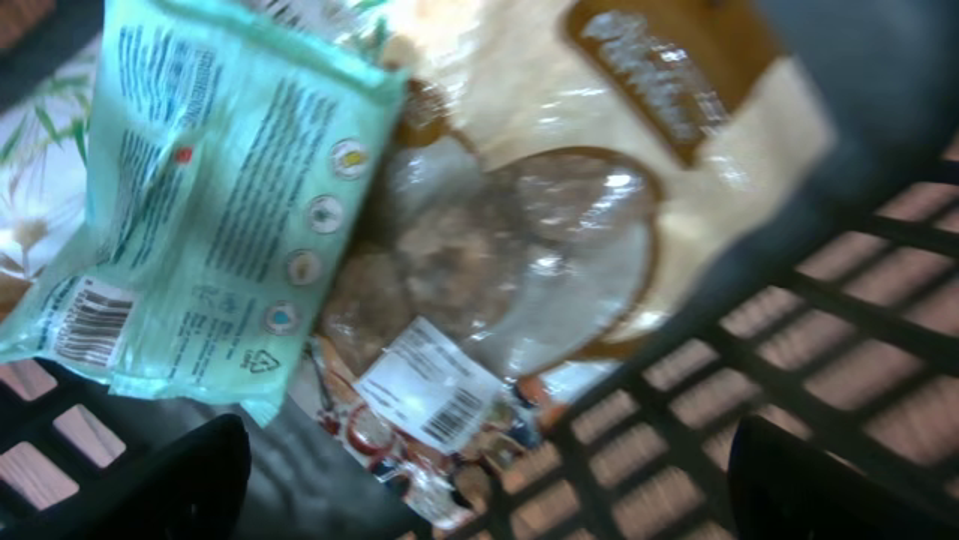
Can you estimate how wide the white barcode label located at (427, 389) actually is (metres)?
roughly 0.046 m
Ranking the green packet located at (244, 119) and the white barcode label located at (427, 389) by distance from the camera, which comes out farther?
The white barcode label is more distant.
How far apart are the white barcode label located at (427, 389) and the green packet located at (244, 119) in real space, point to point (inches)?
About 4.3 in apart.
